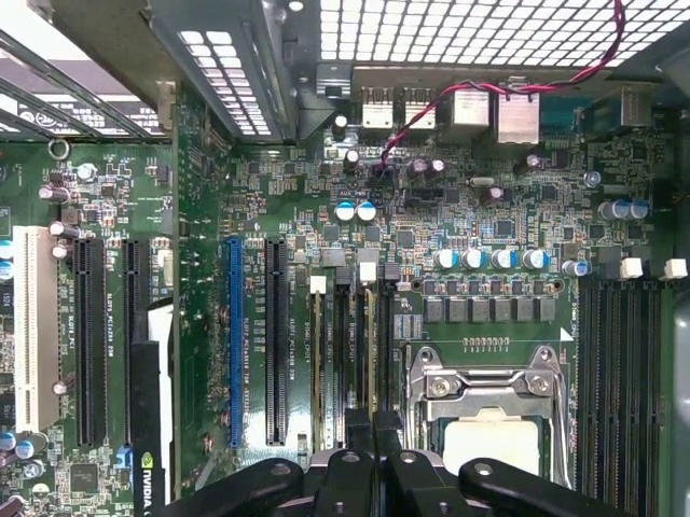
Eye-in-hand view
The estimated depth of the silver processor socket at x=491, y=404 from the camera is 19.1 centimetres.
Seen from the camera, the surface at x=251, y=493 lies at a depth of 9.1 centimetres.
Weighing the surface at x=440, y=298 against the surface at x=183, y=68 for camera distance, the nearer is the surface at x=183, y=68.
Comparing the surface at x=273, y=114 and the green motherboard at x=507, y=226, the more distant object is the green motherboard at x=507, y=226.
